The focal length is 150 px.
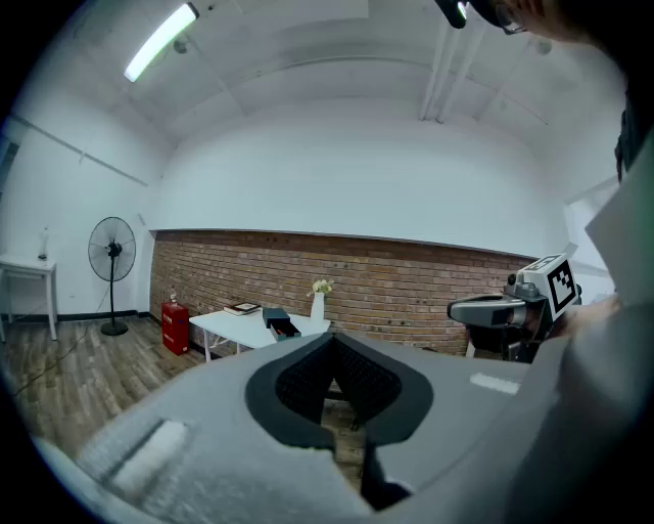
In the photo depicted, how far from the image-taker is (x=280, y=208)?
1.22m

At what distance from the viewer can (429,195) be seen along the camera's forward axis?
1059 mm

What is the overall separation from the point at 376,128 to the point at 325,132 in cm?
49.1

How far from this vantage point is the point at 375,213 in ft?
3.64

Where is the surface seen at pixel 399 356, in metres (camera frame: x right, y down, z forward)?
(0.034, 0.049, 0.065)

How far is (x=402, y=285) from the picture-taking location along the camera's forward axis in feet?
3.79

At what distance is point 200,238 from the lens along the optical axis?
4.903 feet

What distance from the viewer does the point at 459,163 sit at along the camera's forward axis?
103.5 centimetres

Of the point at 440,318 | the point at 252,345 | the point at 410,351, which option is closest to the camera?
the point at 410,351

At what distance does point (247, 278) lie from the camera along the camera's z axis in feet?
4.41

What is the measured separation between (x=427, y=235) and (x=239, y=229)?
1569 millimetres

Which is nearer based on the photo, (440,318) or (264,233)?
(440,318)

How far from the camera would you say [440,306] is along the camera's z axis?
1.09 meters

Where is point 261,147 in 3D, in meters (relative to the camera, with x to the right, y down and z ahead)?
(-0.713, -1.155, 1.327)

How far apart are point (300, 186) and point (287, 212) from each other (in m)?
0.25

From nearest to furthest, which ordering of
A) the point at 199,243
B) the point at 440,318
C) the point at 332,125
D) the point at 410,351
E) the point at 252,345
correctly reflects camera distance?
the point at 410,351
the point at 252,345
the point at 440,318
the point at 332,125
the point at 199,243

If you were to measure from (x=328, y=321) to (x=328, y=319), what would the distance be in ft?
0.15

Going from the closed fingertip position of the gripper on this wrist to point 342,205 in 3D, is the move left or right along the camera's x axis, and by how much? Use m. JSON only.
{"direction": "right", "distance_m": 0.093}

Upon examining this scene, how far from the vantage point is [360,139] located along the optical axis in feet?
3.89

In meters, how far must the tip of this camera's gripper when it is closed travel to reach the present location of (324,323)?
1.09

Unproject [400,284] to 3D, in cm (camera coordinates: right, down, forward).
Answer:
(56.0, 20.1, 115.9)

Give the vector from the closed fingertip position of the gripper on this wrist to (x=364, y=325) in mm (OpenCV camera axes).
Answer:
(268, 483, 1048)

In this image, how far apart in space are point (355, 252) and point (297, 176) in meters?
0.81

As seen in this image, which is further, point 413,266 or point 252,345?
point 413,266

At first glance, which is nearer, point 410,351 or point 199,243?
point 410,351

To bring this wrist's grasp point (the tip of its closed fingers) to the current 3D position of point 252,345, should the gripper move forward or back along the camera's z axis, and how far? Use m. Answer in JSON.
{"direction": "forward", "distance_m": 0.531}

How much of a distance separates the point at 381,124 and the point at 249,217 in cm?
153.4
